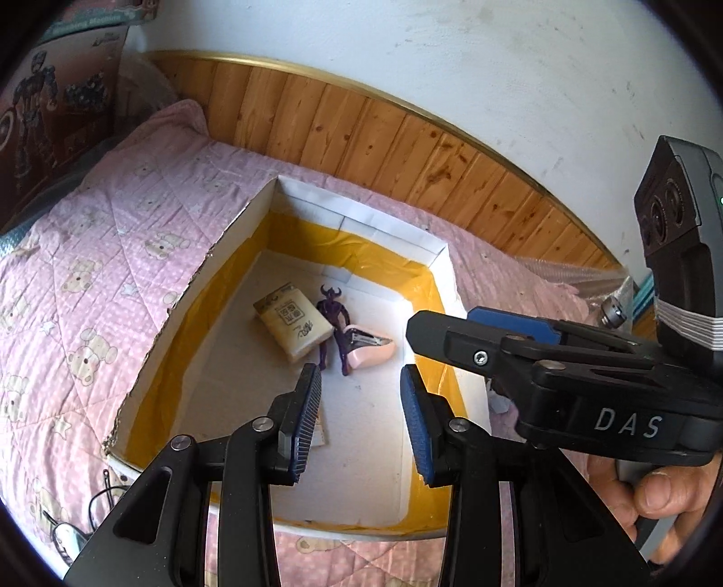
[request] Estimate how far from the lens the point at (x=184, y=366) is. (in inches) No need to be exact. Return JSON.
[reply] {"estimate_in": 7}
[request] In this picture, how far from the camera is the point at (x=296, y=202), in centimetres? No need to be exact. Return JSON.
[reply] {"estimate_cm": 30}
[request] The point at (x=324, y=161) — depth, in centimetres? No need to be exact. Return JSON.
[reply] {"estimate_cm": 59}
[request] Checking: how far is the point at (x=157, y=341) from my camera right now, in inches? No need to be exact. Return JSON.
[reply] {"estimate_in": 5}
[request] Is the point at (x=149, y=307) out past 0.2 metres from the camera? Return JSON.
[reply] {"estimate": true}
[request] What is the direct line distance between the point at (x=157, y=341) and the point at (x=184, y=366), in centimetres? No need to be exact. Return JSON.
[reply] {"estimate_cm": 7}
